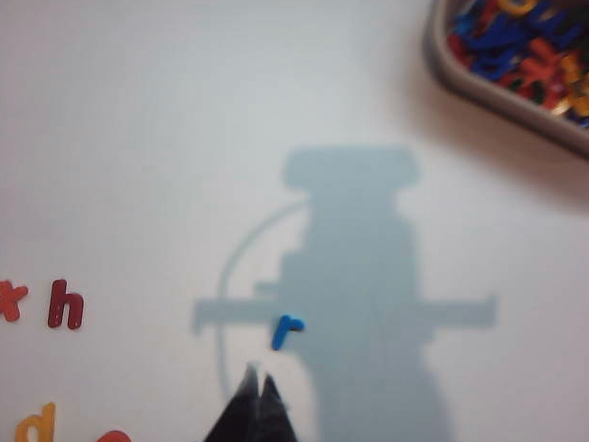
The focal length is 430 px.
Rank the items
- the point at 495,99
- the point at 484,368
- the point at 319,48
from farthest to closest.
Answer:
the point at 319,48, the point at 484,368, the point at 495,99

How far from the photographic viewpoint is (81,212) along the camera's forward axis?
311mm

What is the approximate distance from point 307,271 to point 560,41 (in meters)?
0.230

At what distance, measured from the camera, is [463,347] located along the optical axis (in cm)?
29.4

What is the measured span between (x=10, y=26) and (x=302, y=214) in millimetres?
258

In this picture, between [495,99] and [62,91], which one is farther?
[62,91]

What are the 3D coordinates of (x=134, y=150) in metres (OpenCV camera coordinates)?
(-0.115, -0.051, 0.313)

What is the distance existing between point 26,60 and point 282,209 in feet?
0.717

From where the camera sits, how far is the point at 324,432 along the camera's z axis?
11.49 inches

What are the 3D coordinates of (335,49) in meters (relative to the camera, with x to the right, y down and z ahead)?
(0.030, -0.124, 0.312)

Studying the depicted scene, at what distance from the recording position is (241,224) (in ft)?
1.005

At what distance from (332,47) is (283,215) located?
12.6 cm

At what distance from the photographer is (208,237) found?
0.307 m

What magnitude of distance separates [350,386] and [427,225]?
0.397ft

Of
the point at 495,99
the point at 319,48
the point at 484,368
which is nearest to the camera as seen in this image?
the point at 495,99

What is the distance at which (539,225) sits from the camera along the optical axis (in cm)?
29.8

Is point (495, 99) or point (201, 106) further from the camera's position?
point (201, 106)

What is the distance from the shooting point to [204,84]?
1.032 feet

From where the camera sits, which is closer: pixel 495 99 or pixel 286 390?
pixel 495 99

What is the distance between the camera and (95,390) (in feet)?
0.985

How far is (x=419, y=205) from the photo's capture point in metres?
0.303

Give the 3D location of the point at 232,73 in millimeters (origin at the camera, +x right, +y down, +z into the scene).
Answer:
(-45, -107, 314)

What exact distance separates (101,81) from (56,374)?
20.9cm
